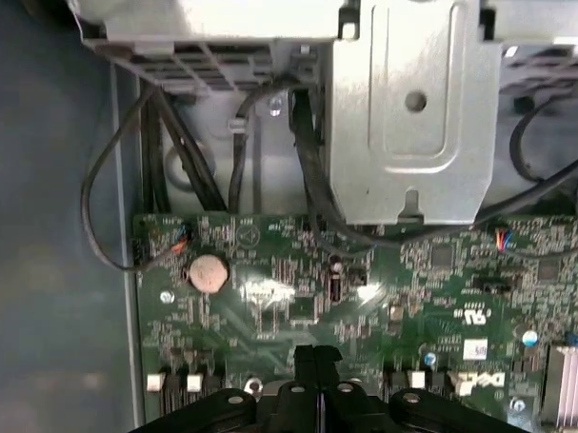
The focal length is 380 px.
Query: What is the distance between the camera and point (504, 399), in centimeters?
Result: Its depth is about 21.2 cm.
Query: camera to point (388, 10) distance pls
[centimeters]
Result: About 10.5 cm.
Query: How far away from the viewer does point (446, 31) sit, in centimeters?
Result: About 10.6 cm from the camera.
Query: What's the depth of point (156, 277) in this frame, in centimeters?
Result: Looks like 20.2 cm.
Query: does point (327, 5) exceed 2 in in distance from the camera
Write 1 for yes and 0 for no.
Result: 1
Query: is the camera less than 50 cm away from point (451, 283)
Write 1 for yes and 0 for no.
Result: 1
